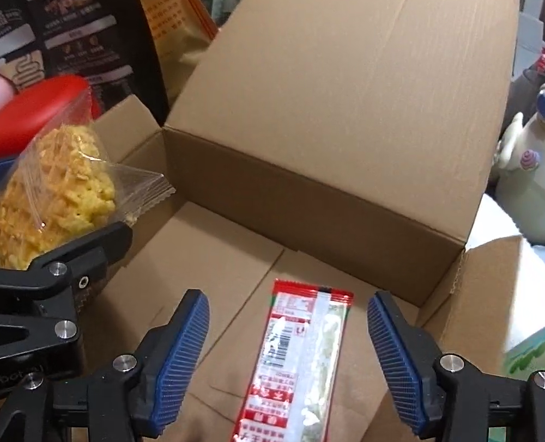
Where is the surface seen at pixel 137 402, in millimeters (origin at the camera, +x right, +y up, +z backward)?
(-32, -43, -66)

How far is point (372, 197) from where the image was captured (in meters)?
0.18

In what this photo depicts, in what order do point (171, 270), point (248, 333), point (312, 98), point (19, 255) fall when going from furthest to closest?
point (171, 270), point (248, 333), point (312, 98), point (19, 255)

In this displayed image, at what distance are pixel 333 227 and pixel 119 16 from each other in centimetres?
23.4

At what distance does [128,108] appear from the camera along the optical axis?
0.736ft

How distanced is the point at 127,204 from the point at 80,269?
1.55 inches

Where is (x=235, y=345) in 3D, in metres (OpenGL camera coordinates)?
(-0.027, -0.088, -0.225)

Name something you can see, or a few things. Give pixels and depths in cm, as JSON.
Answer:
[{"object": "box floor", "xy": [198, 271], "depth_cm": 26.5}]

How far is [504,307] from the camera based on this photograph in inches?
4.20

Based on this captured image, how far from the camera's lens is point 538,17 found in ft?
1.52

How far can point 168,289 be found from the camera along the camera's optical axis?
25.7 centimetres

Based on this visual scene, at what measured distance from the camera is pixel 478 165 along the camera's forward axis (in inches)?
6.40

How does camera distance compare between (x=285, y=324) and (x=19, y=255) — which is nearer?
(x=19, y=255)

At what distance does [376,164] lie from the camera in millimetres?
185

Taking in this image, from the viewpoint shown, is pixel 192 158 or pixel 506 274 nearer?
pixel 506 274

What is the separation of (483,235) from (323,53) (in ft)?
0.57

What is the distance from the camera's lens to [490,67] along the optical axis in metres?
0.17

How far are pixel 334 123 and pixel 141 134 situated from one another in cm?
14.4
